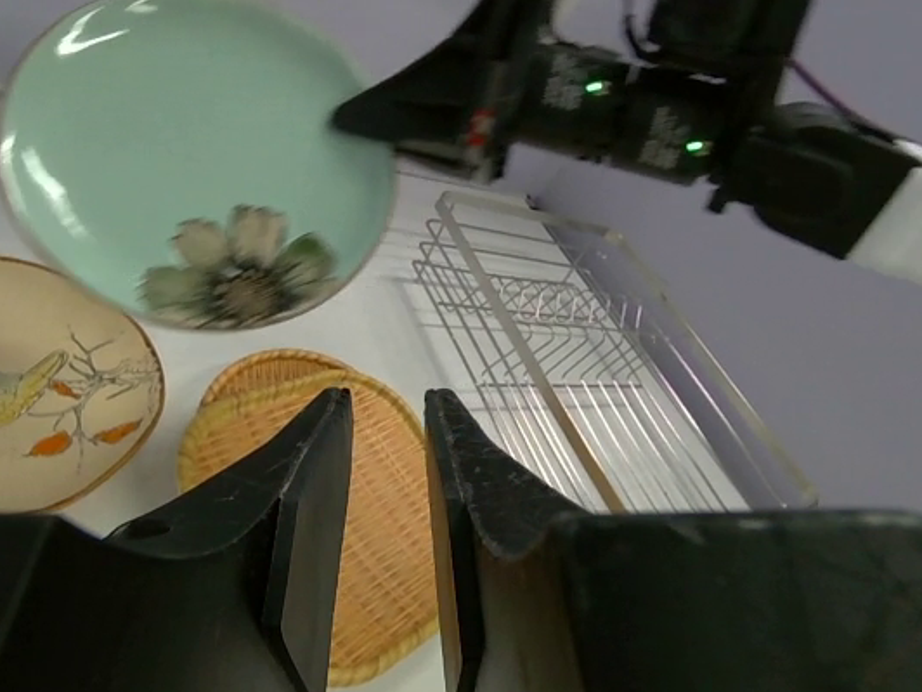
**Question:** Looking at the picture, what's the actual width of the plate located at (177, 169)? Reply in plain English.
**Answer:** It measures about 18.8 cm.

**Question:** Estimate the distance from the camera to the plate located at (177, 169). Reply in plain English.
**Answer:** Somewhere near 34.1 cm.

